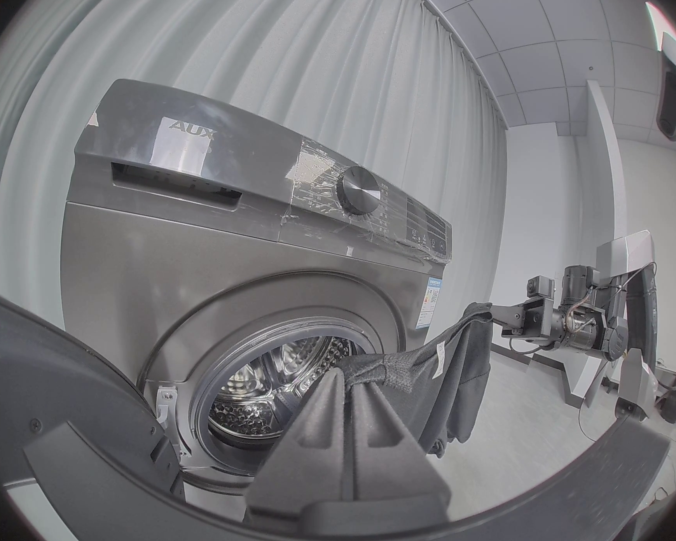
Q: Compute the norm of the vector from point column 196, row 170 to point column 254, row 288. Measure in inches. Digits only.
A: 5.0
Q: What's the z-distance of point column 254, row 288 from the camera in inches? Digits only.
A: 8.1
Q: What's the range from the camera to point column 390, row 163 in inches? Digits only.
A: 33.3
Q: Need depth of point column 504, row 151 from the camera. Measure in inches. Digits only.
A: 72.1
